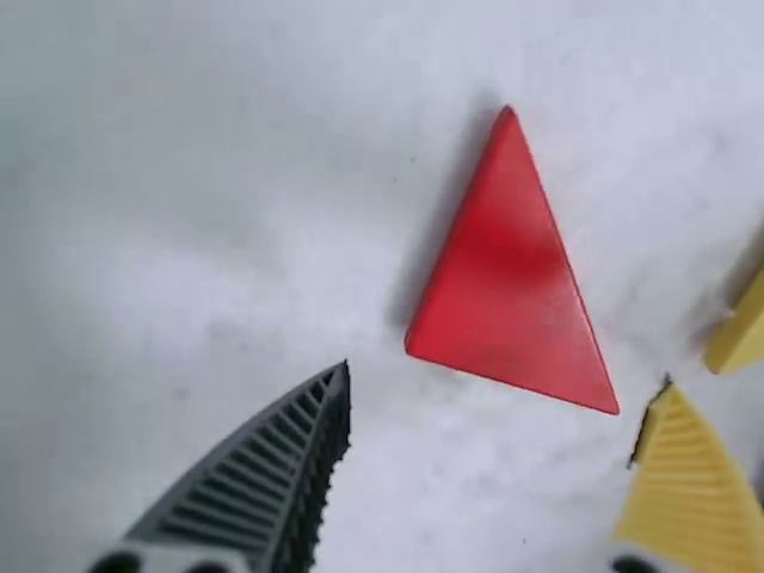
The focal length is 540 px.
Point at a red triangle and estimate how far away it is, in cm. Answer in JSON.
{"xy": [503, 316], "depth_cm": 14.0}
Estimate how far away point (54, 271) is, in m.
0.147
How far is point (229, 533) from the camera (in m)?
0.080
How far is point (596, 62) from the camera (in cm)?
11.9
